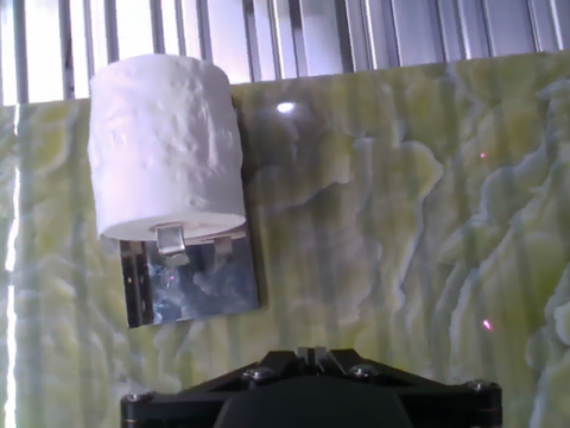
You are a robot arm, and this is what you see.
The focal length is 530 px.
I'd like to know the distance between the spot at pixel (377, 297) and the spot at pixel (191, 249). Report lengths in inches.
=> 6.1 inches
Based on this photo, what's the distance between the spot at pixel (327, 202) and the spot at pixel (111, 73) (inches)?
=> 7.4 inches
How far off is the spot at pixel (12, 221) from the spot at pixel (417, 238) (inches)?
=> 13.1 inches
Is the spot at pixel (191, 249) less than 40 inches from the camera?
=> yes
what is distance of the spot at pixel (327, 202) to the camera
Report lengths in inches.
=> 17.3 inches
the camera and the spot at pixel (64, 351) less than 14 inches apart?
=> no
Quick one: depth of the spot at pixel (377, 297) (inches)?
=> 16.8 inches
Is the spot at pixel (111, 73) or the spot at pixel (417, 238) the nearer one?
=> the spot at pixel (111, 73)
